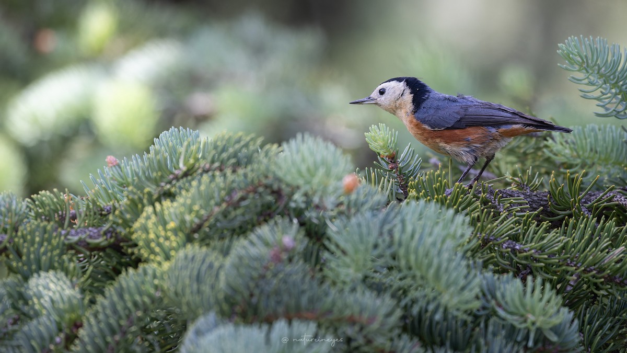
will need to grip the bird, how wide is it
49 millimeters
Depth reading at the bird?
451 millimeters
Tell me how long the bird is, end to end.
125 millimeters
